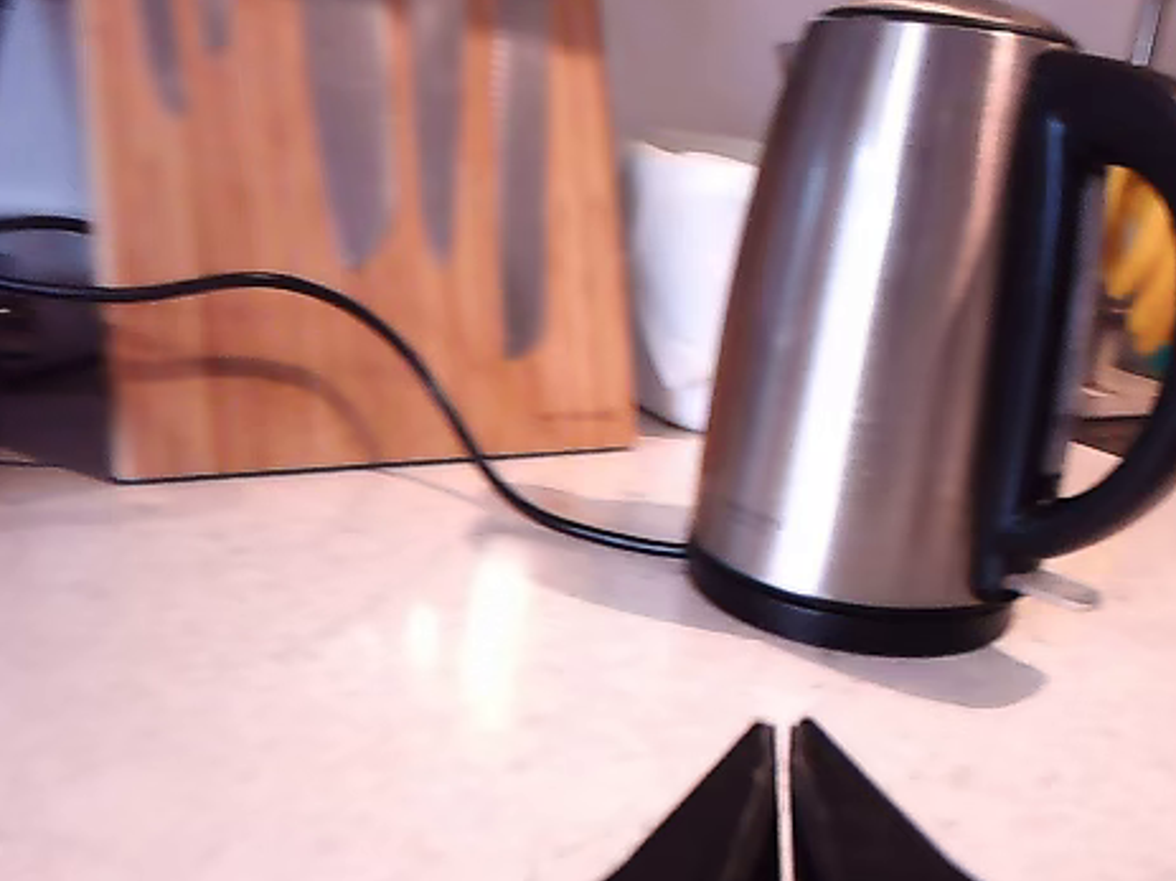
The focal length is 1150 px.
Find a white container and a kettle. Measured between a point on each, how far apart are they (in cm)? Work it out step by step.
White container: at (689, 181), depth: about 69.7 cm
Kettle: at (875, 511), depth: about 44.2 cm
Difference in the image plane: about 21.9 cm
Depth difference = 69.7 - 44.2 = 25.5 cm
Straight-line distance = sqrt(difference in the image plane^2 + depth difference^2) = sqrt(21.9^2 + 25.5^2) = 33.6 cm
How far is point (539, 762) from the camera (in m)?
0.352
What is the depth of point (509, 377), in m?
0.653
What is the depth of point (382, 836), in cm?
30.6
